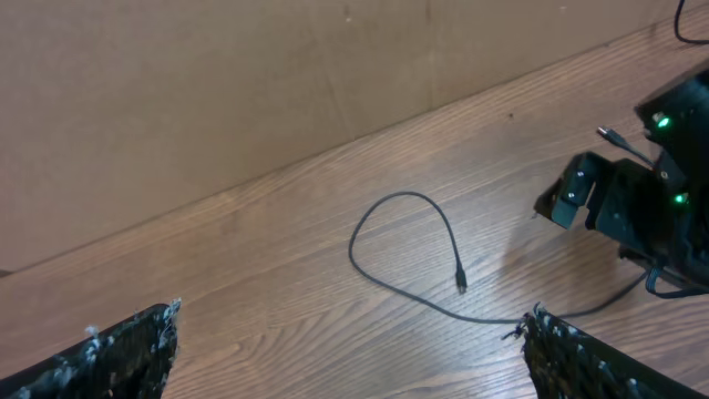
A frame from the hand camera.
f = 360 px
In this photo, does the spot at (481, 70) lie less than 30 cm from the point the shot was taken from? Return a boolean. Answer: false
Tell me how far it is between the spot at (415, 151) and the spot at (517, 231). Measure in centimetres. Answer: 19.6 cm
Could you estimate how far the spot at (404, 132) is from the camera? Measure in centimetres. Answer: 60.1 cm
does the spot at (134, 54) sit closer to the lens than the spot at (397, 241) does
Return a boolean. Answer: true
For this image, is the spot at (164, 280) less than 100 cm away from the camera? Return a boolean. Answer: true
Which one is closer to the lens, the spot at (517, 231) or the spot at (415, 151), in this image? Answer: the spot at (517, 231)
What is the Euclidean distance between the spot at (481, 70) and the spot at (404, 132)? Measure in centimetres. Answer: 15.1 cm
I want to know how far the spot at (397, 241) is from the spot at (134, 54). Measure in centimetres. Answer: 39.7 cm
